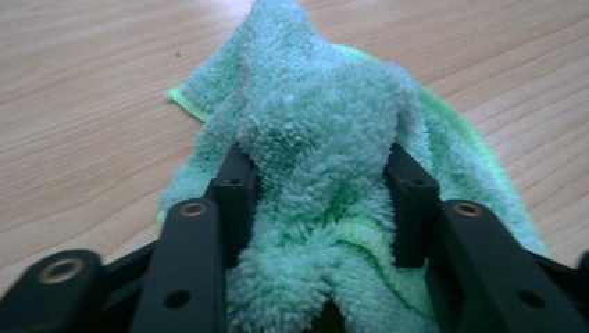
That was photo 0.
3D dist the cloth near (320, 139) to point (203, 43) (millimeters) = 121
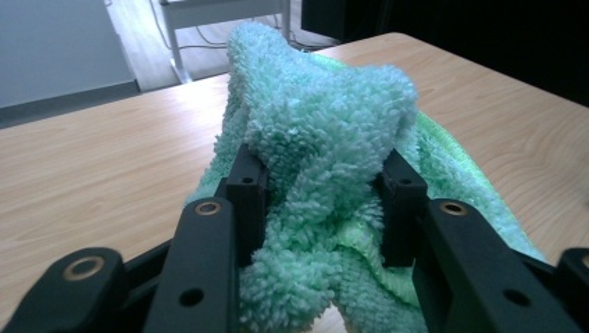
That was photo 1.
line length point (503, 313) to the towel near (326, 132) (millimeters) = 52
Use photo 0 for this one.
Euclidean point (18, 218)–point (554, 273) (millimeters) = 172
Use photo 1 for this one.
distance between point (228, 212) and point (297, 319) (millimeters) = 32
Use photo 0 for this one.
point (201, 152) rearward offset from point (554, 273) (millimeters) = 51
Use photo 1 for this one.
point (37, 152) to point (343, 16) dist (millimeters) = 1369
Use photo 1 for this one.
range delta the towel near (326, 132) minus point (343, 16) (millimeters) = -1323
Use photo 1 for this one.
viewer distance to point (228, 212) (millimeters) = 71
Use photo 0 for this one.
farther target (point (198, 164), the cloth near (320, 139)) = point (198, 164)
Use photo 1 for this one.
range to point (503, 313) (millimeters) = 47
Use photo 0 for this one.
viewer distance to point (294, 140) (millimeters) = 84
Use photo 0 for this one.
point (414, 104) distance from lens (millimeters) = 95
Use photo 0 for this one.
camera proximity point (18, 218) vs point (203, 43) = point (18, 218)
